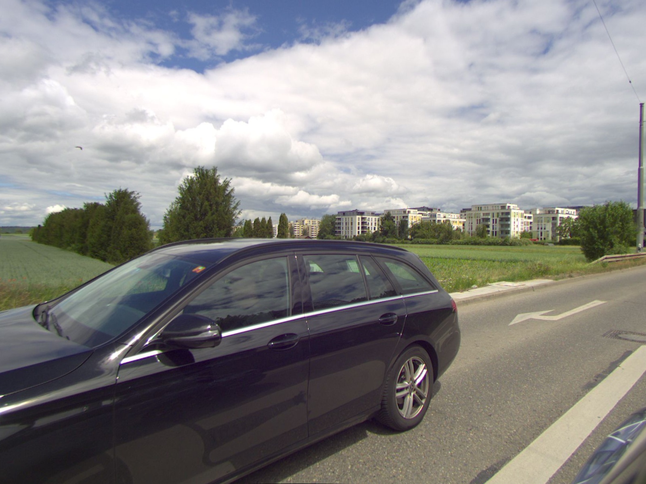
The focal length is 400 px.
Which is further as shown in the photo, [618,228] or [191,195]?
[618,228]

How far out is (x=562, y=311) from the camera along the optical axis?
8517 millimetres

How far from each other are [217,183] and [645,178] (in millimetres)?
29513

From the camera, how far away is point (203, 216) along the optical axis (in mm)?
17088

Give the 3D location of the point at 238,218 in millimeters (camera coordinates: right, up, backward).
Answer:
(-4016, 1032, -18287)

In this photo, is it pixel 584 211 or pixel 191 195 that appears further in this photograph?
pixel 584 211

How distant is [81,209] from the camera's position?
38.9 m

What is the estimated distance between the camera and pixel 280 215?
28227 mm

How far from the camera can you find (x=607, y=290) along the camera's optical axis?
12081mm

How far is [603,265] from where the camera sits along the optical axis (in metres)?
18.4

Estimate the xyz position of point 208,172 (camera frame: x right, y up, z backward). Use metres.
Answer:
(-5.29, 3.07, -17.89)

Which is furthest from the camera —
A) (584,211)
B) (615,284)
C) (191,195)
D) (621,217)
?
(584,211)

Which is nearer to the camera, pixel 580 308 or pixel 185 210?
pixel 580 308

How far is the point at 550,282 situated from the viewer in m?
12.8

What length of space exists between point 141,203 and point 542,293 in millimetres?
28846

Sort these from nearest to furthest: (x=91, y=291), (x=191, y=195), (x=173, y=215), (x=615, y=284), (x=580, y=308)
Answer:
1. (x=91, y=291)
2. (x=580, y=308)
3. (x=615, y=284)
4. (x=191, y=195)
5. (x=173, y=215)

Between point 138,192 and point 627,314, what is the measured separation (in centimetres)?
3171

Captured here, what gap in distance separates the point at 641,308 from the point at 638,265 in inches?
607

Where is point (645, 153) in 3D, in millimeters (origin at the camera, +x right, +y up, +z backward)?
(22193, 5934, -29206)

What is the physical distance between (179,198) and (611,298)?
16.1m

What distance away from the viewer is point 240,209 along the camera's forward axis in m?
18.2

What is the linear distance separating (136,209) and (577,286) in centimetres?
2780

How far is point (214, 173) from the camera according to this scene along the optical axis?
17043mm
